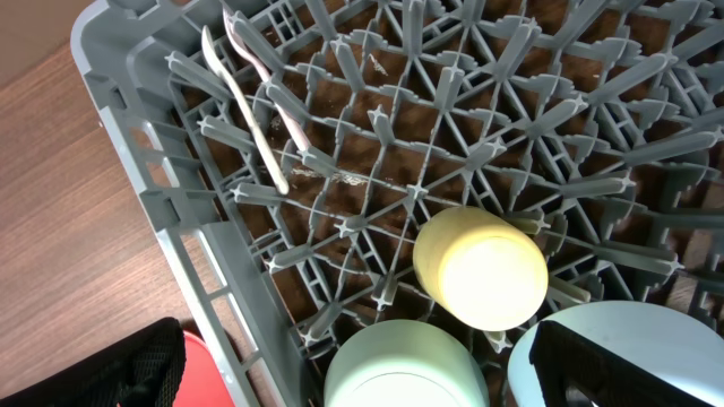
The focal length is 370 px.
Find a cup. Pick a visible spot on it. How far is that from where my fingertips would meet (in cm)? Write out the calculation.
Where the fingertips would meet: pixel (357, 337), depth ≈ 9.5 cm
Cup: pixel (481, 266), depth ≈ 19.4 cm
Forward = object depth - fingertip depth = 19.4 - 9.5 = 9.9 cm
Right of the fingertips ≈ 6.5 cm
Down from the fingertips ≈ -0.1 cm
Straight-line distance = √(forward² + right² + down²) = √(9.9² + 6.5² + (-0.1)²) = 11.8 cm
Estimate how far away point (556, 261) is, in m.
0.296
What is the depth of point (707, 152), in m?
0.269
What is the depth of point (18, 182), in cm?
38.1
